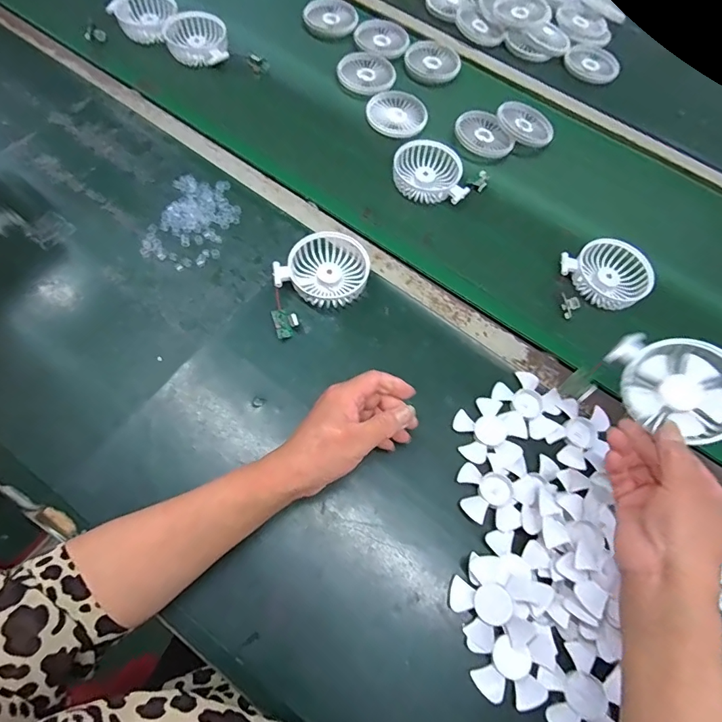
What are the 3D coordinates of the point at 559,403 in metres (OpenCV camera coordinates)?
(0.211, 0.046, 0.461)

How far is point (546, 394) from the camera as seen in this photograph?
18.33 inches

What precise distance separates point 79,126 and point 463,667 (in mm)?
766

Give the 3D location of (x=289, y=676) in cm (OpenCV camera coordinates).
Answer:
(-6.0, 26.4, 36.3)

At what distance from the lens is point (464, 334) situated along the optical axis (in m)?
0.50

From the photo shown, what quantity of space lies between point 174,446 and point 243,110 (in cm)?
55.1

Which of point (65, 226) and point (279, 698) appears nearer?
point (279, 698)

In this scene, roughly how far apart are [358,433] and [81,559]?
23.0 cm

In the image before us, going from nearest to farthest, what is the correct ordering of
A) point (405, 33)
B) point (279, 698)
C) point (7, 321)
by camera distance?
point (279, 698)
point (7, 321)
point (405, 33)

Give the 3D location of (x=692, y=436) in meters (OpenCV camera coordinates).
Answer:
(0.279, 0.064, 0.365)

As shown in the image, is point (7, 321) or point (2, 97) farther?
point (2, 97)

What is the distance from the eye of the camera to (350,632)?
0.38 m

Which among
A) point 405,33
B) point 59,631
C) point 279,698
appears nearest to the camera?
point 59,631

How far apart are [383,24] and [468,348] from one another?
58.6 cm

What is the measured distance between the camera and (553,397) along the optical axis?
46.3cm

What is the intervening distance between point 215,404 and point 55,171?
376 millimetres

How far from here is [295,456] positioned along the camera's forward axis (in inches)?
13.69

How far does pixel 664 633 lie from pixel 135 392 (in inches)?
19.13

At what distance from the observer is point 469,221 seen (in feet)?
1.86

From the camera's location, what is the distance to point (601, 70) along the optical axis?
27.77 inches

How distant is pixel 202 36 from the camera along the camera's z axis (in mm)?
654

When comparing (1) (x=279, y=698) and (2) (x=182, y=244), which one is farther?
(2) (x=182, y=244)

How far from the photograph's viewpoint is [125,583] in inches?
13.06
